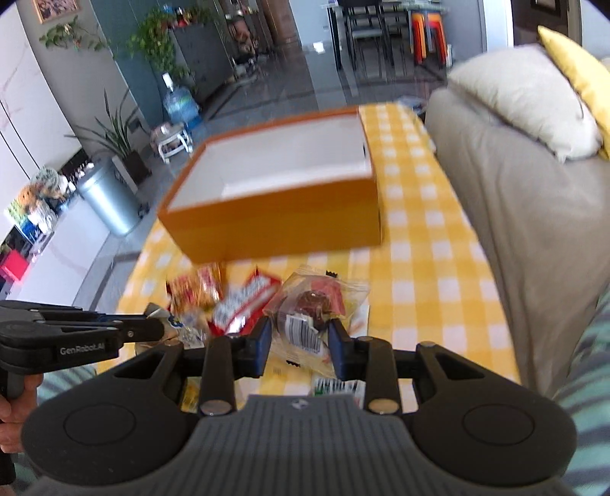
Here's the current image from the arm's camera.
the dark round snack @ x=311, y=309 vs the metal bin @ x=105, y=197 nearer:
The dark round snack
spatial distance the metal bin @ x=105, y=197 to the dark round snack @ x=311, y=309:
58.8 inches
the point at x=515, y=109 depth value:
17.3 inches
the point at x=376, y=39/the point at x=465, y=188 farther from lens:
The point at x=376, y=39
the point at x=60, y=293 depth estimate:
41.3 inches
